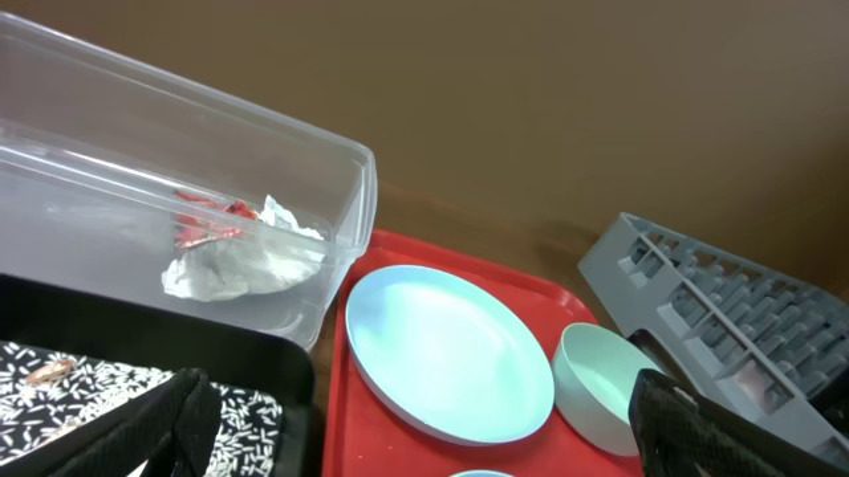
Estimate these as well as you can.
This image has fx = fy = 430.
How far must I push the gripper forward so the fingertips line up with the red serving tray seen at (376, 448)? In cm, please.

Roughly 11 cm

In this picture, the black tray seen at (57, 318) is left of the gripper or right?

Left

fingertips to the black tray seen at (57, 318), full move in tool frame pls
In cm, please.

Left: 20 cm, then down: 7 cm, then forward: 12 cm

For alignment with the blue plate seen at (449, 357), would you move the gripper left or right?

Right

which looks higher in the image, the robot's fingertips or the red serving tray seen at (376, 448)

The robot's fingertips

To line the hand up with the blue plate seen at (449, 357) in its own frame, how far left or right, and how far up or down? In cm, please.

Right: 2 cm, then down: 18 cm

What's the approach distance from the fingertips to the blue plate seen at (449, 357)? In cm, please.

Roughly 21 cm

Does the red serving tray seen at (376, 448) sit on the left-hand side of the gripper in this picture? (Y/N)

Y

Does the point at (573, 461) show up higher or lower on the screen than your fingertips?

Lower

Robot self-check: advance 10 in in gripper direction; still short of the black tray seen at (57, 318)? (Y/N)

N

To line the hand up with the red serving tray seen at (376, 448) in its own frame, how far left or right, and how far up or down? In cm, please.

Left: 3 cm, then down: 16 cm

